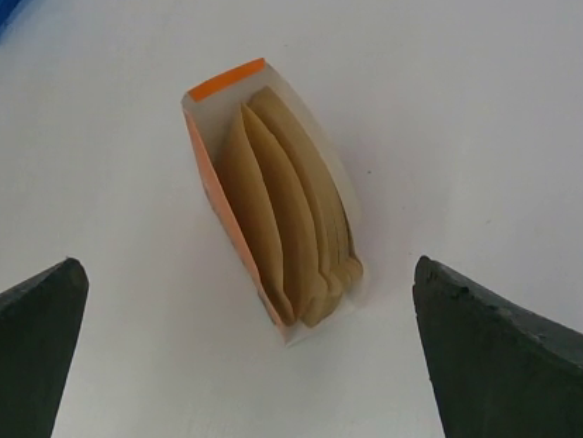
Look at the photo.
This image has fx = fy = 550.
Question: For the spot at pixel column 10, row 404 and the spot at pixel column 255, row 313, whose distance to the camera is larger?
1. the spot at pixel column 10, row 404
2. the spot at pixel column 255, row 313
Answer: 2

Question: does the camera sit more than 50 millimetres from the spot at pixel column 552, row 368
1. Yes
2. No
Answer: 1

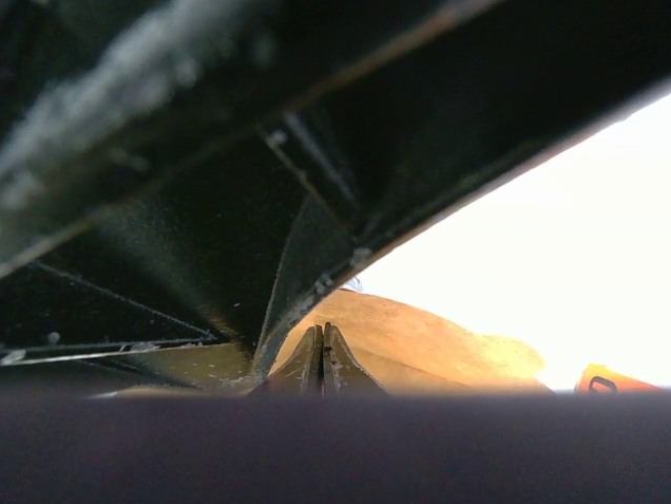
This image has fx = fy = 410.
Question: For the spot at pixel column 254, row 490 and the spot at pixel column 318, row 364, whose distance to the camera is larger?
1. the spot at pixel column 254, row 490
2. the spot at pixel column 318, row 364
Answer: 2

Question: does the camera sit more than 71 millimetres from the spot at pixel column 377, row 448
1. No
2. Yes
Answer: 1

